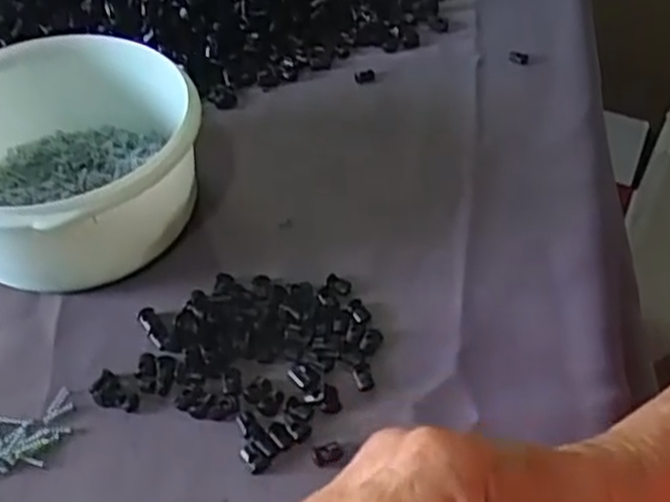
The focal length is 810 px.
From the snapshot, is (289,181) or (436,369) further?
(289,181)

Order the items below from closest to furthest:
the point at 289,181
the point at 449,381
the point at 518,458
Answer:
the point at 518,458 < the point at 449,381 < the point at 289,181

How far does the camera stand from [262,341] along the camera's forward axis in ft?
1.396

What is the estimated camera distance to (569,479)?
9.08 inches

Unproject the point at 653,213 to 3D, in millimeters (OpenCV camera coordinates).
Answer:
(419, -50, 1074)

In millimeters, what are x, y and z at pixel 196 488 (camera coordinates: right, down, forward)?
(-64, 110, 374)

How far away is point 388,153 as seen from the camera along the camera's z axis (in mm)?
529

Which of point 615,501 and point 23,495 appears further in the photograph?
point 23,495

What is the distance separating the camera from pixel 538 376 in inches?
16.32

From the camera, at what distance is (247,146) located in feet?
1.769

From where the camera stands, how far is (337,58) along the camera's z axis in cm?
59.9

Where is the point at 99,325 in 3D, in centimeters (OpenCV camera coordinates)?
(-12.8, 4.0, 43.7)

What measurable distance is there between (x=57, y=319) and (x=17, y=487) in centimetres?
9.7

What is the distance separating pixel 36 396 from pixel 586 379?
28.0 cm

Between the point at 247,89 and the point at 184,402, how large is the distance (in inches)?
10.34

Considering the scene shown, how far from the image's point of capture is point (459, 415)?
398mm

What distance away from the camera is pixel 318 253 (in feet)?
1.542

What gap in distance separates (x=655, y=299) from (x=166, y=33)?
0.799m

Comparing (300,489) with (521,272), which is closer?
(300,489)

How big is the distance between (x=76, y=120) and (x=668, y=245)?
0.831 meters

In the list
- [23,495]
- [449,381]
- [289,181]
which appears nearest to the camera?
[23,495]

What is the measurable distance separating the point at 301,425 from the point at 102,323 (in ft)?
0.418

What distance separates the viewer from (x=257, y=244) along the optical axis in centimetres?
48.4
